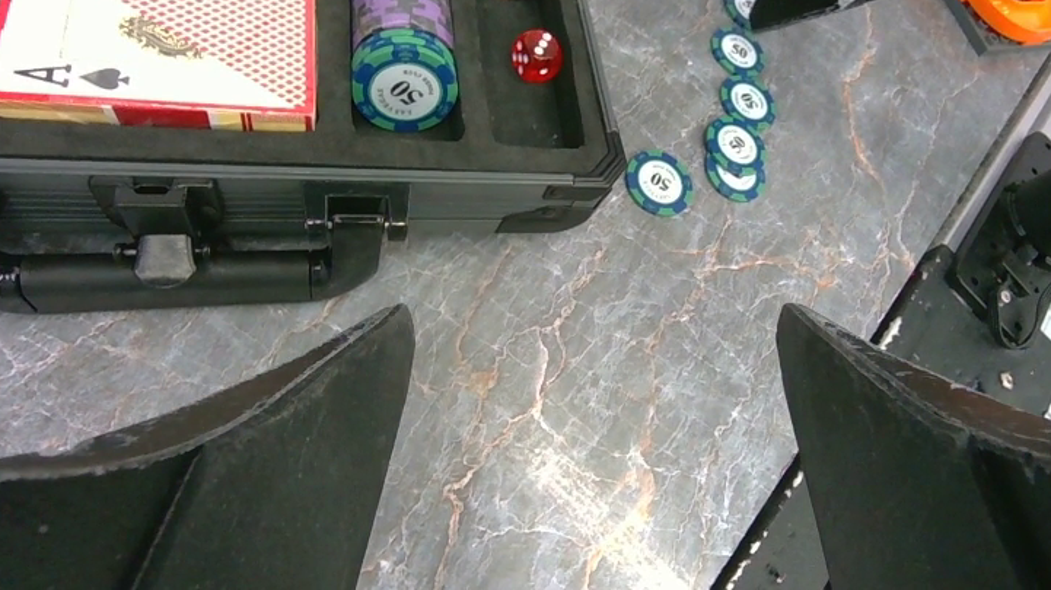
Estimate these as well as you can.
I'm about to grab the red die. How wide is it? A rough figure will do. -> 1 inch
Which is nearer to us in this shot, the red card deck at x=131, y=42 or the red die? -> the red card deck
